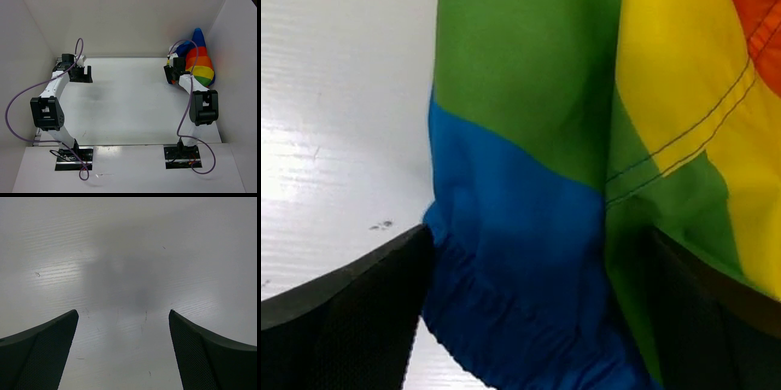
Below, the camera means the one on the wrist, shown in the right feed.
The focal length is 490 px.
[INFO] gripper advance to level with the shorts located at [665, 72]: 43mm
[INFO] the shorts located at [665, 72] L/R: right
